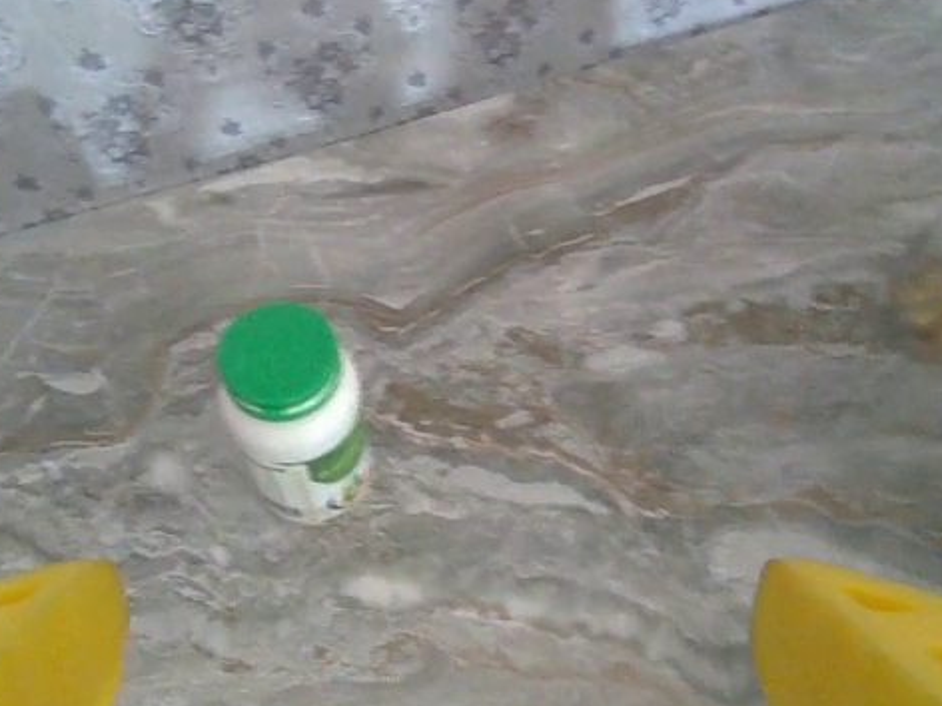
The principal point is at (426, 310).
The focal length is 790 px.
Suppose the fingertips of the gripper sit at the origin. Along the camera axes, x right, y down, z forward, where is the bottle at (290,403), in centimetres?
(-4.6, -0.5, 16.2)
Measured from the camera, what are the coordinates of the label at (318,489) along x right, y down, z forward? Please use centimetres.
(-4.1, 6.8, 29.8)
